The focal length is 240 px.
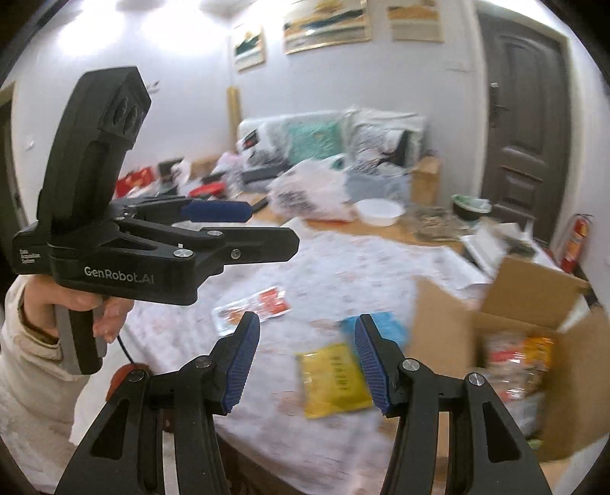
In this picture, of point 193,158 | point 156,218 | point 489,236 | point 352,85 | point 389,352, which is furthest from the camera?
point 193,158

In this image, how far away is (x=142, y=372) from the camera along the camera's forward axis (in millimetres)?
63

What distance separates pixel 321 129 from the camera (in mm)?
1597

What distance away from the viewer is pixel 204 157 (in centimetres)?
203.2

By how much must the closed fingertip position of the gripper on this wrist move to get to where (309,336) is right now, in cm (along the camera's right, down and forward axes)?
(0.6, 7.7, 20.2)

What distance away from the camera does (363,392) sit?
23.5cm

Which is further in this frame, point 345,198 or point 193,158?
point 193,158

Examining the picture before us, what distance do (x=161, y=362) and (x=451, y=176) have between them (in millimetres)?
1940

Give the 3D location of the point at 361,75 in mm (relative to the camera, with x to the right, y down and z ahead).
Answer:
(448, -1441, 1388)

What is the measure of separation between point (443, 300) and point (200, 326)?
34.9 centimetres

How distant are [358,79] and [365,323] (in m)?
2.00

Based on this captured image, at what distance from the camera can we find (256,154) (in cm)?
198.7

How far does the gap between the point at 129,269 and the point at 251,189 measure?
5.046ft

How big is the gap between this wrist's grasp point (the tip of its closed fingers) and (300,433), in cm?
17.6

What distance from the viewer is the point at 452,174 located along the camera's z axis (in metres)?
1.44

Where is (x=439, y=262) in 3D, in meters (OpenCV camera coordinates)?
(0.295, 0.008, 0.454)

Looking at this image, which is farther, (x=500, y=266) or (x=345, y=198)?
(x=345, y=198)

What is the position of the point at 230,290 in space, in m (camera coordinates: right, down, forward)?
(-0.140, 0.059, 0.428)

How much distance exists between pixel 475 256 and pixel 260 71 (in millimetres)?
2432

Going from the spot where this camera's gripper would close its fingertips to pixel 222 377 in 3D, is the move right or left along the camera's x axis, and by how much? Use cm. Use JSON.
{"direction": "left", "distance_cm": 2.9}

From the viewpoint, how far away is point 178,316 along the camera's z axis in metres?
0.37

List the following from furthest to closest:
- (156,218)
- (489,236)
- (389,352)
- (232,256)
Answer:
1. (489,236)
2. (156,218)
3. (232,256)
4. (389,352)

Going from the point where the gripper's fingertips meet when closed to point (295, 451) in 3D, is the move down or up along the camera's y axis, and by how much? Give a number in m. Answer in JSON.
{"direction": "down", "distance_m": 0.170}

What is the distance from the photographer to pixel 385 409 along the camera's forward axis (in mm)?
63

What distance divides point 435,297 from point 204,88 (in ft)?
8.44

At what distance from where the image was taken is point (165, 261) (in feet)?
0.24

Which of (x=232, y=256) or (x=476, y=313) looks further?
(x=476, y=313)
